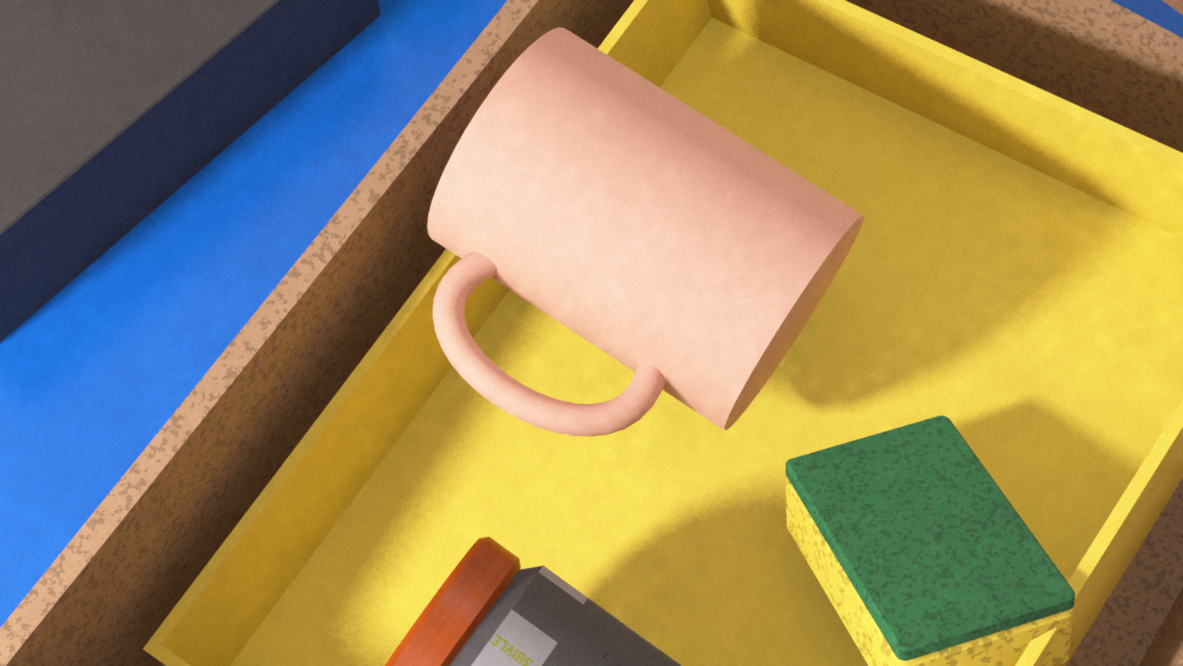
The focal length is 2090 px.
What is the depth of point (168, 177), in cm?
79.5
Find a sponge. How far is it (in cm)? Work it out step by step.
Pixel: (924, 551)
Edges: (838, 613), (1014, 509)
Apparent size = sqrt((1014 - 838)^2 + (613 - 509)^2) = 204 px
Physical size: about 6.1 cm
Distance from the camera = focal length * physical size / apparent size = 2090 * 6.1 / 204 = 62.5 cm
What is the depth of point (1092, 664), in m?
0.729
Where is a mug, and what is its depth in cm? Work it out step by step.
Pixel: (629, 238)
Edges: (516, 417), (704, 116)
Apparent size = sqrt((704 - 516)^2 + (417 - 116)^2) = 355 px
Physical size: about 11.0 cm
Distance from the camera = focal length * physical size / apparent size = 2090 * 11.0 / 355 = 64.8 cm
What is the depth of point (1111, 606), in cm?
73.8
